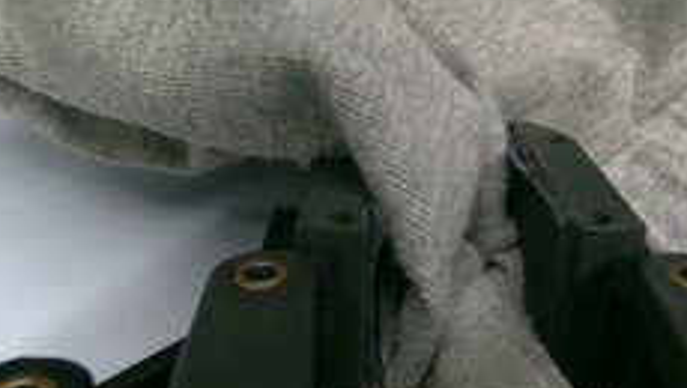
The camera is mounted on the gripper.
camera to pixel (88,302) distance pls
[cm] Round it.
~11 centimetres
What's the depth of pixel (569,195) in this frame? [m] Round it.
~0.08 metres
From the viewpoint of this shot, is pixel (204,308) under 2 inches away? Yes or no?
No
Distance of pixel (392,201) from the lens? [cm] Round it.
~9 centimetres
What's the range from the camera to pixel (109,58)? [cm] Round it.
~9 centimetres
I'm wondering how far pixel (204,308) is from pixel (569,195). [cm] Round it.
~5 centimetres
